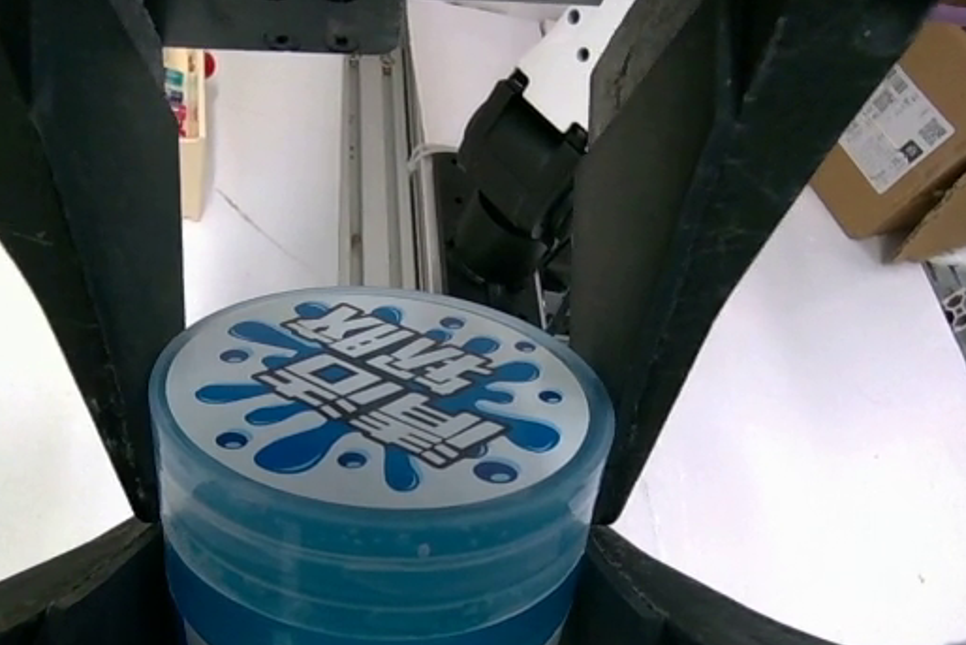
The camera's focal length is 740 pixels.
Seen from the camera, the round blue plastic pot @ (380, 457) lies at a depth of 9 centimetres.
